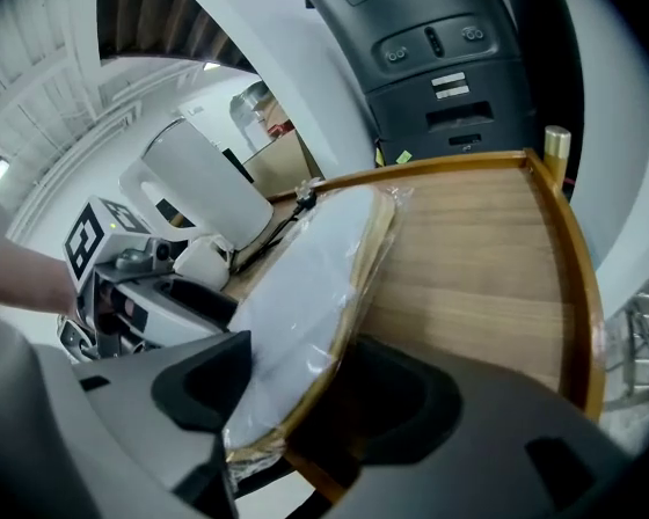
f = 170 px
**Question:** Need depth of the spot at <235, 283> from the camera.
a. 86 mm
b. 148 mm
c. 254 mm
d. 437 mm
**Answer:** c

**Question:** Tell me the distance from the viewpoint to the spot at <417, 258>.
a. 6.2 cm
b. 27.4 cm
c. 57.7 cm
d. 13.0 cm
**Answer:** d

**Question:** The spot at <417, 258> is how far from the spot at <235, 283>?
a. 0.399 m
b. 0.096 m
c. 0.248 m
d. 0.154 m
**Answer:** c

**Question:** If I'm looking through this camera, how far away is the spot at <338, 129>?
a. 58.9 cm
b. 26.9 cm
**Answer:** a

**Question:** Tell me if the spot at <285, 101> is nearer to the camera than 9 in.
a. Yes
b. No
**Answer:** b

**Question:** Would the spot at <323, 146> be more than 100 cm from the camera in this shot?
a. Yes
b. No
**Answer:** b

